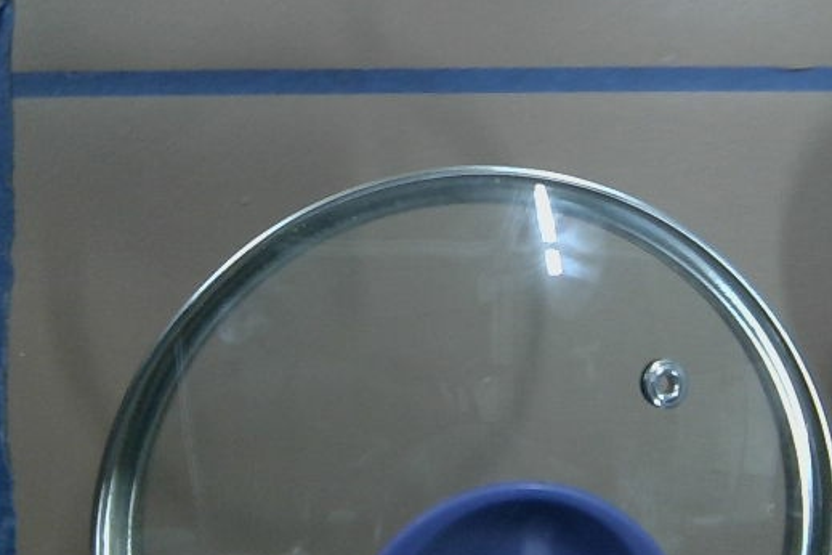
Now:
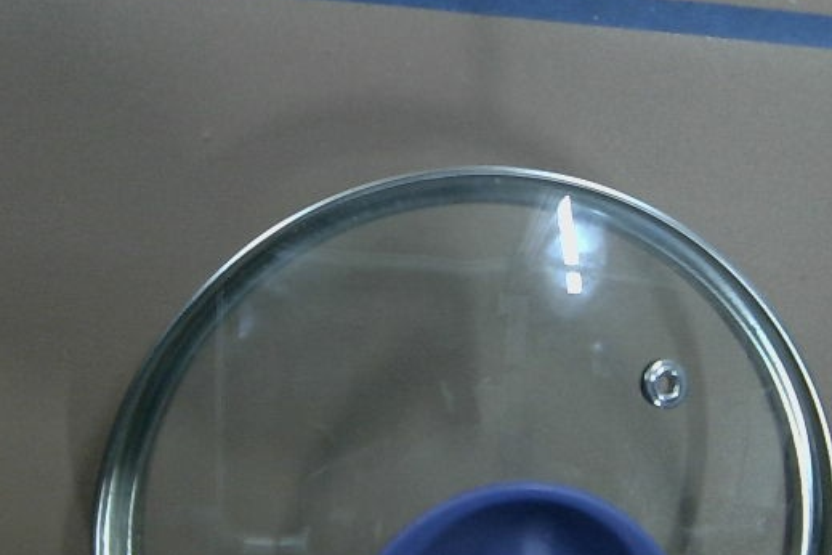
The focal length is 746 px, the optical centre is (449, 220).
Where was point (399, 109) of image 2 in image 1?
[382, 169]
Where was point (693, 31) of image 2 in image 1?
[594, 89]
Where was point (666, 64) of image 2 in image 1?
[576, 116]
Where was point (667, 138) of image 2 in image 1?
[582, 171]
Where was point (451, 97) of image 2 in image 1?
[418, 156]
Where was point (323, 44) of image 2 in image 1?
[322, 127]
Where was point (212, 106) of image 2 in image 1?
[246, 179]
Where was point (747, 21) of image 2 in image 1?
[635, 78]
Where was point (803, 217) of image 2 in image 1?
[692, 220]
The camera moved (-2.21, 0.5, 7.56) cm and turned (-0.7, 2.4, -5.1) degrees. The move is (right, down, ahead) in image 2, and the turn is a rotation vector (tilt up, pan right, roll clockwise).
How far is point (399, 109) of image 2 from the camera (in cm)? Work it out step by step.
In image 1: (382, 169)
Lens distortion: small
Corrected for the turn = (382, 169) rotated by (0.7, -2.4, 5.1) degrees = (356, 152)
Shift in x = 356 - 399 = -43 px
Pixels from centre = 356 - 449 = -93 px
Depth = (focal length × move right - pixels from centre × move ahead) / shift = (746 × (-2.21) - (-93) × 7.56) / (-43) = (-1648.66 - (-703.08)) / (-43) = -945.58 / (-43) = 22.0 cm
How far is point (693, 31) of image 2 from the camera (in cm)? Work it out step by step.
In image 1: (594, 89)
Lens distortion: small
Corrected for the turn = (594, 89) rotated by (0.7, -2.4, 5.1) degrees = (574, 93)
Shift in x = 574 - 693 = -119 px
Pixels from centre = 574 - 449 = 125 px
Depth = (focal length × move right - pixels from centre × move ahead) / shift = (746 × (-2.21) - 125 × 7.56) / (-119) = (-1648.66 - 945) / (-119) = -2593.66 / (-119) = 21.8 cm
